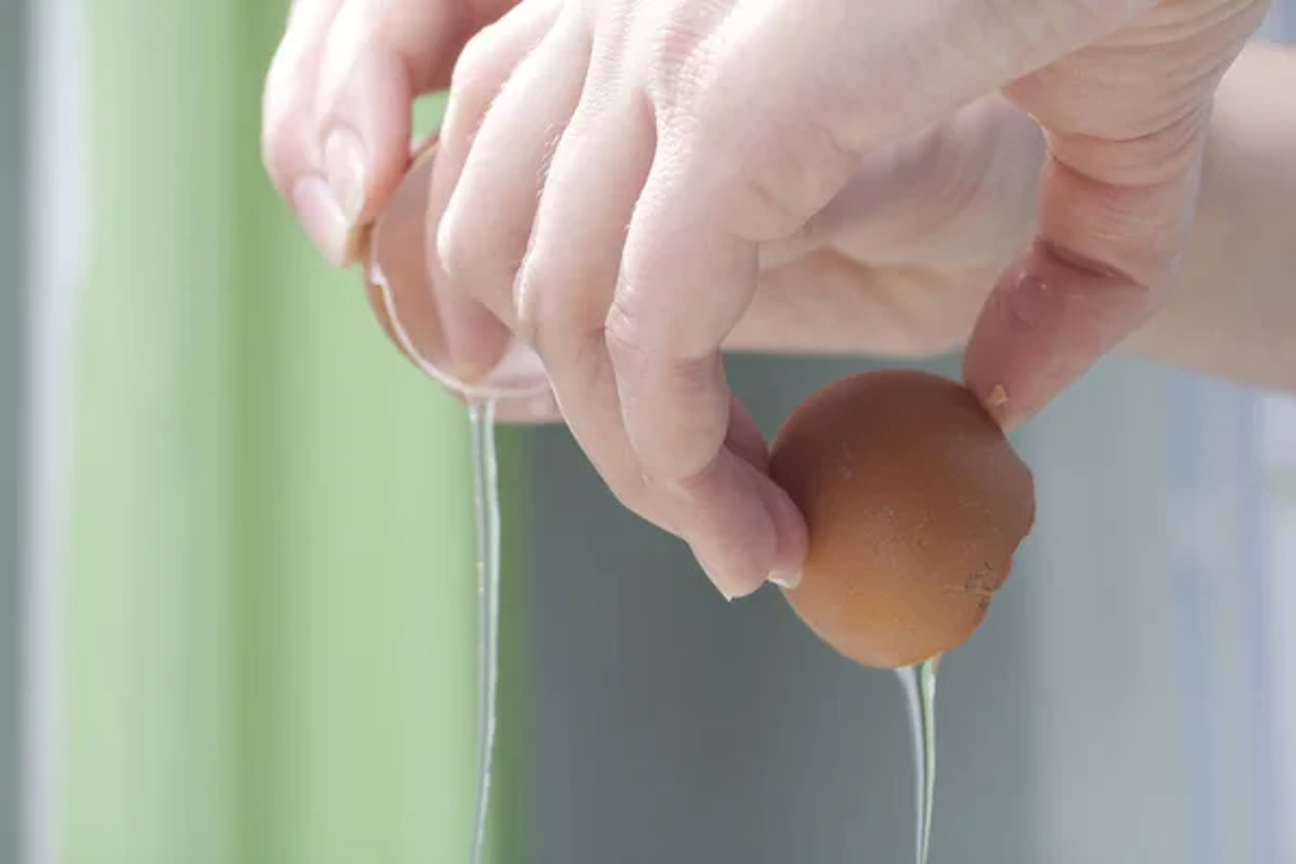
Edge to edge, how wide is the brown egg seen at (901, 513)? (Unit: centimeters) A rough figure will do. Answer: roughly 4 cm
